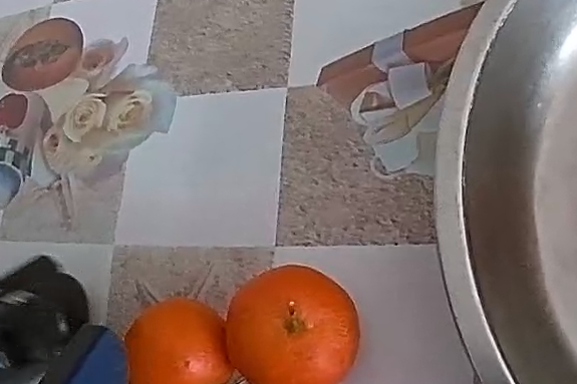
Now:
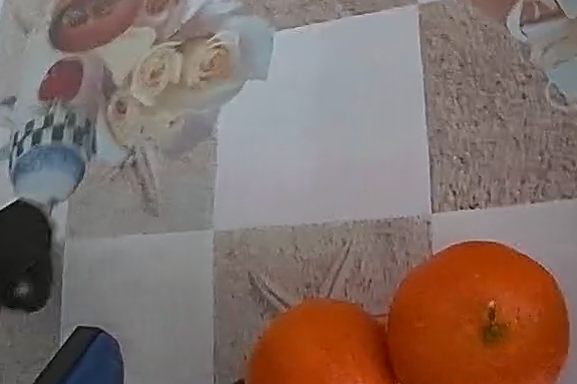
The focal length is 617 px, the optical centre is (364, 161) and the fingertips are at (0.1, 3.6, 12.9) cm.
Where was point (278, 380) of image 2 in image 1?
[144, 352]
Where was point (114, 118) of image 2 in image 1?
[48, 148]
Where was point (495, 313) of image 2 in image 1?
[294, 312]
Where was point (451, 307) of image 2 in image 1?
[267, 307]
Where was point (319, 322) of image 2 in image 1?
[178, 314]
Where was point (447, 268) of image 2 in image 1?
[272, 282]
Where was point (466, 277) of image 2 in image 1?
[280, 287]
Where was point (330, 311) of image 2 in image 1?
[187, 307]
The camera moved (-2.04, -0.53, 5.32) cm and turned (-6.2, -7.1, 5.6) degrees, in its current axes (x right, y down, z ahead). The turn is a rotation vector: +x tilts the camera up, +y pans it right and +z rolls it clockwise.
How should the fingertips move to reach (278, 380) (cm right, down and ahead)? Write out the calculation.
Same point in image 1: (144, 352)
Lens distortion: too large to triangulate
Depth ~ 12.9 cm
Right of the camera ~ -1.9 cm
Down from the camera ~ 4.8 cm
From the fingertips = (right, down, depth) - fingertips = (-1.9, 4.8, 12.9) - (0.1, 3.6, 12.9) = (-2.0, 1.2, 0.0) cm
Is that point where the fingertips would close? maybe
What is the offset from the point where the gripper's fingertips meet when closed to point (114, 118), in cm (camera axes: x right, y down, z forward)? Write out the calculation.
Same point in image 1: (48, 148)
Lens distortion: too large to triangulate
Depth ~ 20.7 cm
Right of the camera ~ -8.9 cm
Down from the camera ~ -1.5 cm
From the fingertips = (right, down, depth) - fingertips = (-8.9, -1.5, 20.7) - (0.1, 3.6, 12.9) = (-9.0, -5.1, 7.8) cm
Is that point where the fingertips would close? no
